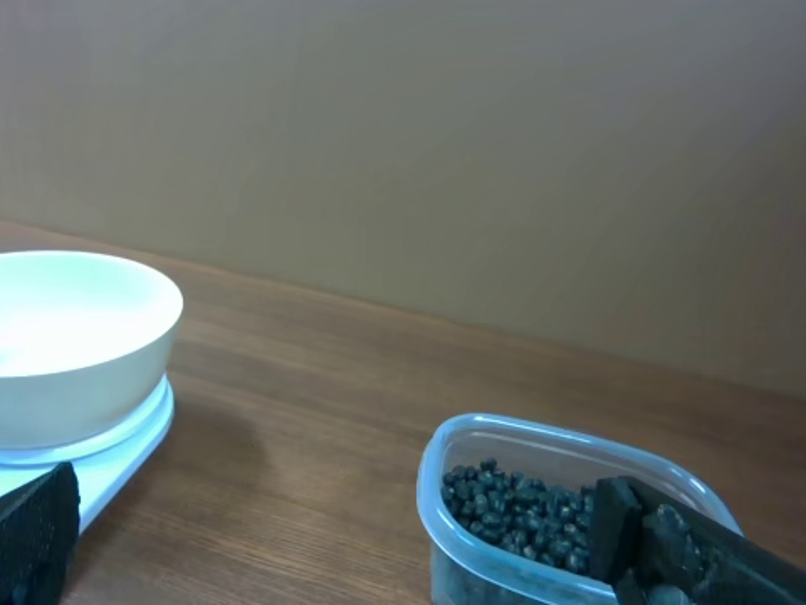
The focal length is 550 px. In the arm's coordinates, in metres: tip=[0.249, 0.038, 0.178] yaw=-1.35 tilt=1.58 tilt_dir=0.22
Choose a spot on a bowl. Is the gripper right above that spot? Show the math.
Bowl: pixel (19, 336)
Going straight down, the gripper lands: below the image
Error right in the image ≈ -0.215 m
Error up in the image ≈ 0.267 m
Image right, in the arm's axes = (cos(yaw), sin(yaw)) = (cos(-1.35), sin(-1.35)) = (0.219, -0.976)
Image up, in the arm's axes = (-sin(yaw), cos(yaw)) = (0.976, 0.219)
Move = error right · image right + error up · image up = -0.215 · (0.219, -0.976) + 0.267 · (0.976, 0.219) = (0.214, 0.268) m
Goal = tip + move = (0.249, 0.038) + (0.214, 0.268) = (0.463, 0.306) m
Length of the move = √(0.214² + 0.268²) = 0.343 m
Lined up (within 0.02 m)? 0.343 ≥ 0.02, so no
